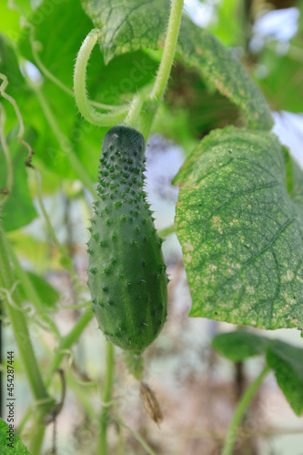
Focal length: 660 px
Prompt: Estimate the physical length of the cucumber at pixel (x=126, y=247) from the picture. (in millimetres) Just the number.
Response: 94

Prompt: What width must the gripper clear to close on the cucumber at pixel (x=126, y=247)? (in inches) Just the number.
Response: 1.2

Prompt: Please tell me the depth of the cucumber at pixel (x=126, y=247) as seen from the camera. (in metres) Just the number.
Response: 0.266

